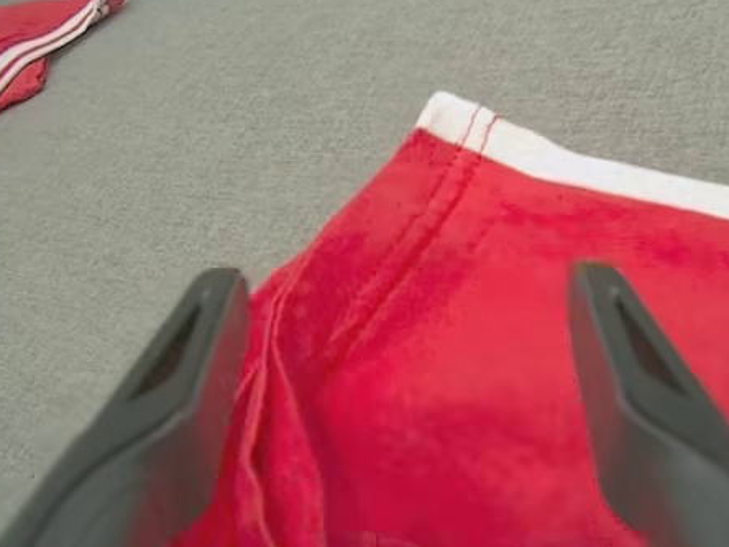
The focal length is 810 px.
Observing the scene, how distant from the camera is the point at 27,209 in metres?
0.374

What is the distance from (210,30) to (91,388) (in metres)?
0.234

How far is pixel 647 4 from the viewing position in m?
0.289

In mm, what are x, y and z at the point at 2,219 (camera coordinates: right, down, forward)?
(-170, -25, 379)

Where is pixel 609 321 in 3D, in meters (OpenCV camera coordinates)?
(0.028, 0.005, 0.091)

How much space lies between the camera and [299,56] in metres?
0.366

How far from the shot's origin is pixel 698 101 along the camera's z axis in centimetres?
24.2

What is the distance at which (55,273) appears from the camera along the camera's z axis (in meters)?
0.329

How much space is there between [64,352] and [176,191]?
7.8 centimetres

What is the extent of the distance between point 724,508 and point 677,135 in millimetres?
186

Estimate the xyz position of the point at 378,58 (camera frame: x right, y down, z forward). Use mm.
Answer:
(6, -90, 335)

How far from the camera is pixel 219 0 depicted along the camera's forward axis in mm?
470

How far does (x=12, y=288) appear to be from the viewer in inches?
13.20

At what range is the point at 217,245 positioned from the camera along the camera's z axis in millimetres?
293

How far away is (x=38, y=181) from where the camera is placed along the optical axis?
389mm
